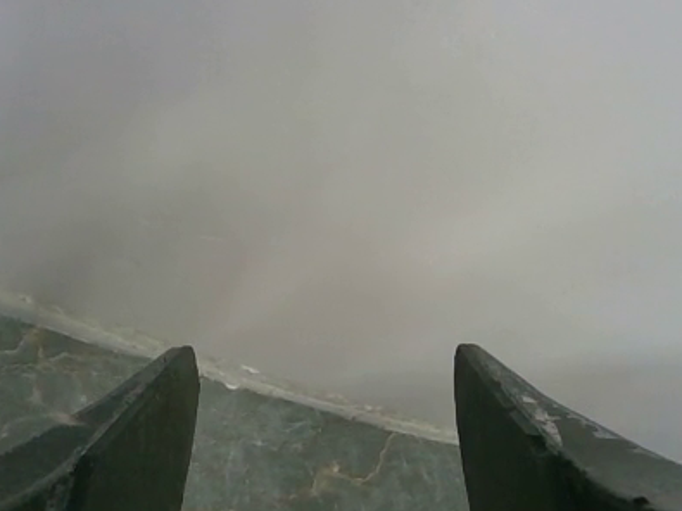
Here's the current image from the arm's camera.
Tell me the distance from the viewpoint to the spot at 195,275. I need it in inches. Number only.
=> 14.4
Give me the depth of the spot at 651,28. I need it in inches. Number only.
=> 8.8
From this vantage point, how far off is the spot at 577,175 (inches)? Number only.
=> 11.3
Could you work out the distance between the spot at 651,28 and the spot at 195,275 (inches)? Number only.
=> 9.7
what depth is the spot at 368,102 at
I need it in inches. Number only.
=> 10.0
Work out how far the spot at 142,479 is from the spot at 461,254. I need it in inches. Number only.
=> 10.2
